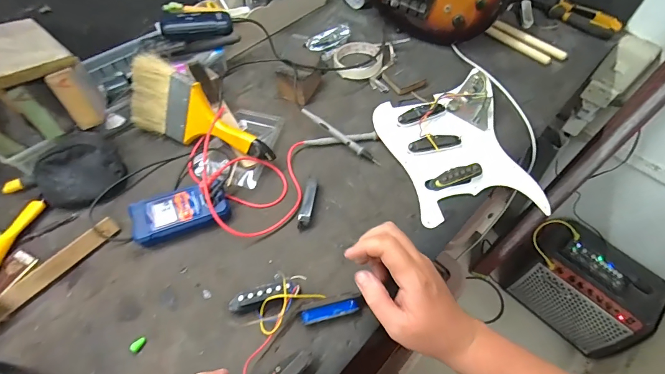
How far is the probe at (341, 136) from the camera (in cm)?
52.3
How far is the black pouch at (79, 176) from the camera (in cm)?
45.7
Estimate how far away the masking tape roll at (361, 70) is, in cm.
62.5
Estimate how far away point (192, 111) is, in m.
0.48
